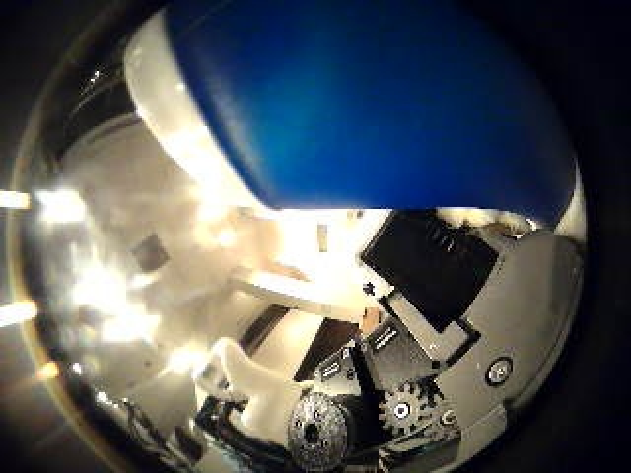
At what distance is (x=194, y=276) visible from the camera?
2087 mm

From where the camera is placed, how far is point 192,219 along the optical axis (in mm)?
2085

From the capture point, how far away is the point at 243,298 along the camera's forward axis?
3.090 meters

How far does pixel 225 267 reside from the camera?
2730 millimetres

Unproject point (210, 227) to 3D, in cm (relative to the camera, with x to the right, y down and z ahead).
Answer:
(-198.0, -10.3, 242.3)

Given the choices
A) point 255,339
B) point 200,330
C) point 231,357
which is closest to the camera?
point 231,357

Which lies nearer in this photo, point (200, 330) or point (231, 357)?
point (231, 357)

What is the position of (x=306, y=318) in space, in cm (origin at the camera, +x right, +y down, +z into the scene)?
(-25.3, 219.4, 353.8)

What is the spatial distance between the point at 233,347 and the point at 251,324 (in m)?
3.867

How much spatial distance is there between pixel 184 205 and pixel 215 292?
1.721m

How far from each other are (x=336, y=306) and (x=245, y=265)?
2.202m

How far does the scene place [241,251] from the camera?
3113 mm

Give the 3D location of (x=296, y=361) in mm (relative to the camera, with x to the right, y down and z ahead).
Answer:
(-428, 2797, 2598)

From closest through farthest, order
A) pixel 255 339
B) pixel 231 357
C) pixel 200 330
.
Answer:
pixel 231 357 → pixel 200 330 → pixel 255 339

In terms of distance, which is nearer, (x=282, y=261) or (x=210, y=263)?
(x=210, y=263)

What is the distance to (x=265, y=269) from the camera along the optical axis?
11.484ft

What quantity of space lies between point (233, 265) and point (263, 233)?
961mm

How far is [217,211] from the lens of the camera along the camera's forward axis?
256.5 cm

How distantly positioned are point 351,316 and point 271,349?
211.2cm

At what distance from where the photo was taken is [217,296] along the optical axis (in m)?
2.499

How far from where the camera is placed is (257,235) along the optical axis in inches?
135.90

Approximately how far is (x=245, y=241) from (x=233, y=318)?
1777mm
